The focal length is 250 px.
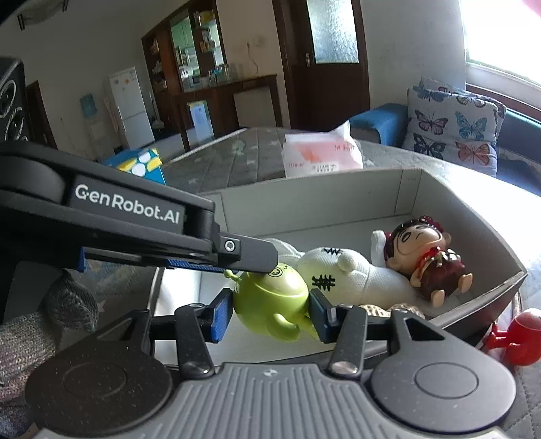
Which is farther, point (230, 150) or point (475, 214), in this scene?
point (230, 150)

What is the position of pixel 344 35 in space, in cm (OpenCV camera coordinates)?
(69.1, -183.4, 170.3)

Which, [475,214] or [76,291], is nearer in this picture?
[76,291]

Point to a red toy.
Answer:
[517,334]

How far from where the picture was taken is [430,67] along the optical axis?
1178mm

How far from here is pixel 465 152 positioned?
3.309 ft

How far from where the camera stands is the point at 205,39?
249.0 centimetres

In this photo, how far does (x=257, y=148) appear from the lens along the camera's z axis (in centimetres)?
56.6

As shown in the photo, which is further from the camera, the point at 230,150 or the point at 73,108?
the point at 73,108

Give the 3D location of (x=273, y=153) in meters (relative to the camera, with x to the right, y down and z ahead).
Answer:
(0.008, -0.172, 0.520)

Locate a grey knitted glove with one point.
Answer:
(30, 337)

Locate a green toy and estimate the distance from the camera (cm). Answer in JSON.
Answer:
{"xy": [270, 300], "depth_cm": 12.1}

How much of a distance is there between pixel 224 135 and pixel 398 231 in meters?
3.023

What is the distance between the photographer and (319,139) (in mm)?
354

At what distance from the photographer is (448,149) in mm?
1075

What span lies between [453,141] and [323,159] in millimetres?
1246

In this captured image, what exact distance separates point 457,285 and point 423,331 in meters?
0.121

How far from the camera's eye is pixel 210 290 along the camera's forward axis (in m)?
0.235

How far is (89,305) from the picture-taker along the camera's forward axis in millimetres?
83

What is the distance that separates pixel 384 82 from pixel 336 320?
6.575 feet
